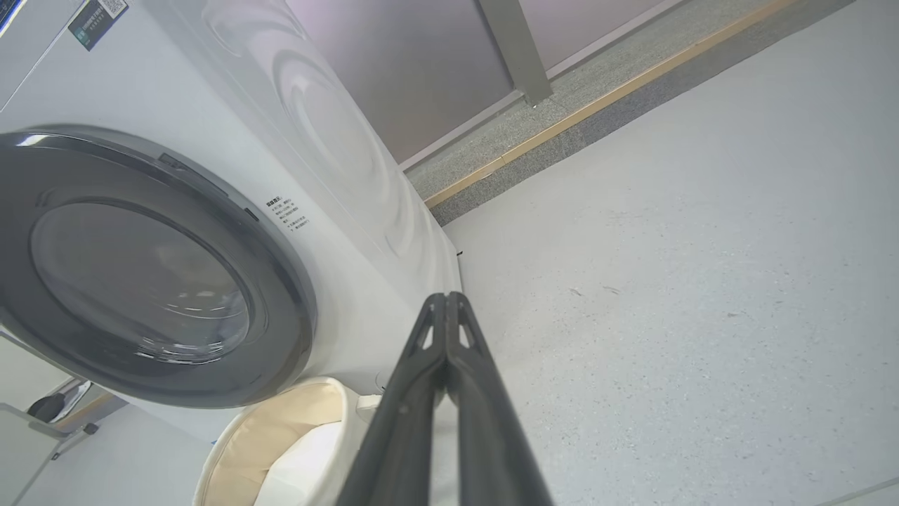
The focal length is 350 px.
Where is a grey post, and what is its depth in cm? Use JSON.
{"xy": [515, 50], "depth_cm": 110.8}
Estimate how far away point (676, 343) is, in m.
0.51
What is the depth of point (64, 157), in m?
0.35
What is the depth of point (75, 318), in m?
0.51
